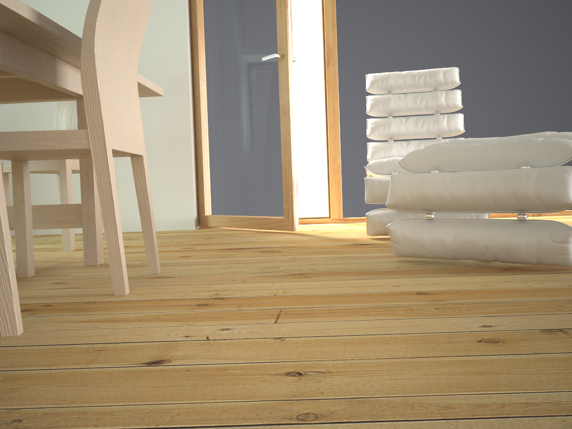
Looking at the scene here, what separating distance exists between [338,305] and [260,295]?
22 cm

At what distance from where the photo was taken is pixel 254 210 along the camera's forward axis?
3055 mm

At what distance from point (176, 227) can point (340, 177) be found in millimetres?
1175

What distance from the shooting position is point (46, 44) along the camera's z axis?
1483 mm

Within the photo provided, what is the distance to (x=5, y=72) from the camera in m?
1.47

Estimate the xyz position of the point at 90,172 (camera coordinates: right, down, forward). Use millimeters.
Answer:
(-730, -100, 1845)

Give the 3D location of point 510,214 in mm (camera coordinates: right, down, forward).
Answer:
(1563, 105, 3443)

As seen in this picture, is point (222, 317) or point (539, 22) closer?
point (222, 317)

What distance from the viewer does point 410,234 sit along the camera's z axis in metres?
1.63

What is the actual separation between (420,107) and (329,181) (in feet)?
2.75

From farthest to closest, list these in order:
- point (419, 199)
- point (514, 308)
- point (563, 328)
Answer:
point (419, 199) → point (514, 308) → point (563, 328)

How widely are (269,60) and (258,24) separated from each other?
9.7 inches

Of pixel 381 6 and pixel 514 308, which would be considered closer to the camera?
pixel 514 308

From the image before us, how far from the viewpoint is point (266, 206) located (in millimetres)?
2977

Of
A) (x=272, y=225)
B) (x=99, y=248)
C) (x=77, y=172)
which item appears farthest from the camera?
(x=272, y=225)

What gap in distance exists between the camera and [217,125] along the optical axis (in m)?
3.29

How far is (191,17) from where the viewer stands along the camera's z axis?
135 inches

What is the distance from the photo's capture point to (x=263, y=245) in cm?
230

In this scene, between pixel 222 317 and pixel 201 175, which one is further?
pixel 201 175

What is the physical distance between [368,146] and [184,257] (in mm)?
1464

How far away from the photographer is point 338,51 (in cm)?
345

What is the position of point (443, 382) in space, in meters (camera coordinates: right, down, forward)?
(0.21, 0.25, 0.67)

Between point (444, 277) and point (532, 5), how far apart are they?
9.38 ft
